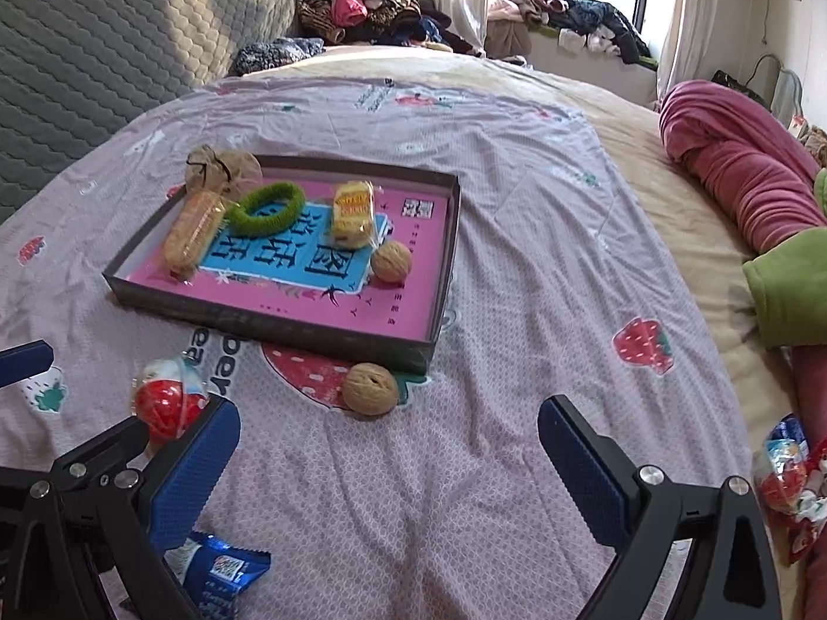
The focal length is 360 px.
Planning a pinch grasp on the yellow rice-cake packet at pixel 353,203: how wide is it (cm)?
3.8 centimetres
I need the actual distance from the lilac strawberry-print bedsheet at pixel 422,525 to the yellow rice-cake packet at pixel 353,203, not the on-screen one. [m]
0.273 metres
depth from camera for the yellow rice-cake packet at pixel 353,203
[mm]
331 millimetres
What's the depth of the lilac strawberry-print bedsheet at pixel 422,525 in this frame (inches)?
6.4 inches
